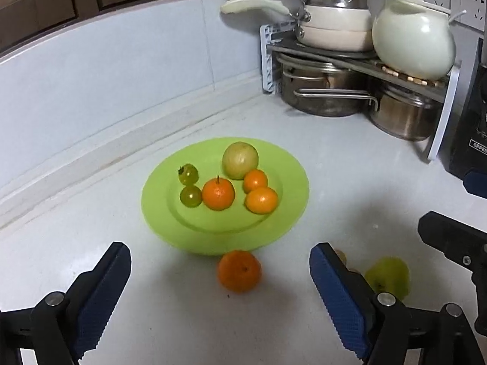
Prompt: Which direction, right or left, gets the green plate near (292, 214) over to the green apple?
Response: Right.

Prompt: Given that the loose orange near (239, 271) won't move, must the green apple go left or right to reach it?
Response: Left.

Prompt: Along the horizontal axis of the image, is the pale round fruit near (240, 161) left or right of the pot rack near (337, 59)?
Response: Left.

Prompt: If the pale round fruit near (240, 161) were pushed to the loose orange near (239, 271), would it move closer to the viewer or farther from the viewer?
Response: Closer.

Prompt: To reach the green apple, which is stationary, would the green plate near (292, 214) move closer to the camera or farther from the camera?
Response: Closer.

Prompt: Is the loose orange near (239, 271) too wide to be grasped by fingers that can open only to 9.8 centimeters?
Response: No.

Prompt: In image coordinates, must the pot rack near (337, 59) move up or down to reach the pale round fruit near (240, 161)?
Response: Down.

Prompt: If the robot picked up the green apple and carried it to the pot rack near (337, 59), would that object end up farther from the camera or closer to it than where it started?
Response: Farther.

